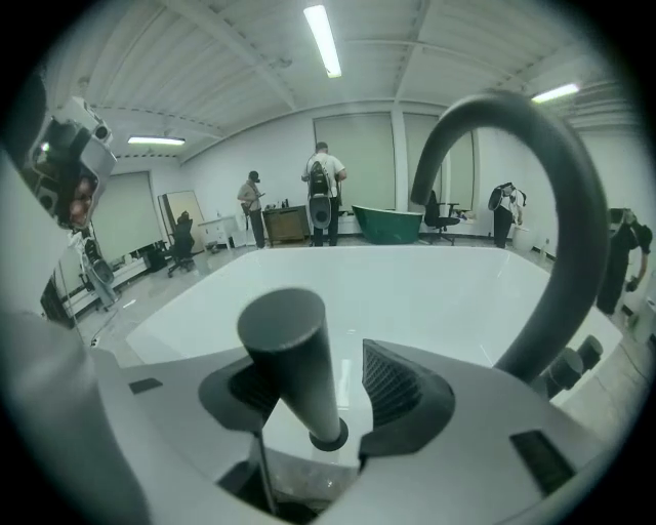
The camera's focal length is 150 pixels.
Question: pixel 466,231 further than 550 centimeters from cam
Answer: No.

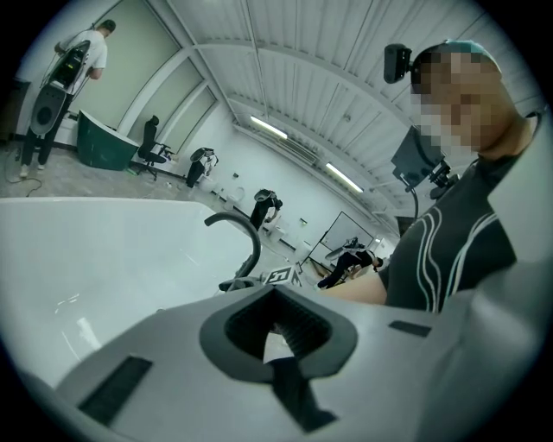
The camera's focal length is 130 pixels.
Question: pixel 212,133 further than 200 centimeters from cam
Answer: Yes.

